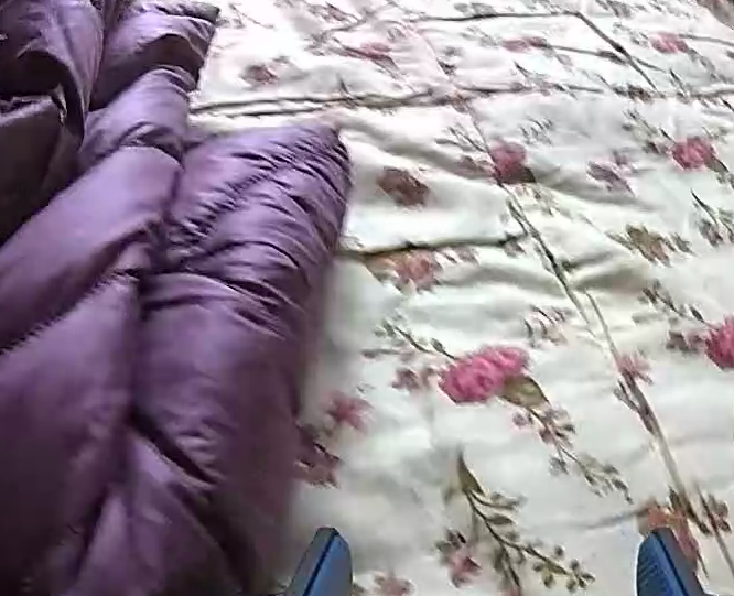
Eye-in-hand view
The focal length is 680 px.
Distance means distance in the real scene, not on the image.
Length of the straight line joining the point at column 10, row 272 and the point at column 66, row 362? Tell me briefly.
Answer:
Just about 1.2 inches.
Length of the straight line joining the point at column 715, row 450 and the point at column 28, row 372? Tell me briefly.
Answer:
Just about 7.2 inches.
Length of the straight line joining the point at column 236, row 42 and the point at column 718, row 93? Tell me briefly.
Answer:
Just about 10.6 inches.
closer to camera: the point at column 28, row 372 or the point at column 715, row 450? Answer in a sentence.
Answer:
The point at column 28, row 372 is closer.
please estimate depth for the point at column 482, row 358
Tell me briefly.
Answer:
Roughly 8.0 inches.
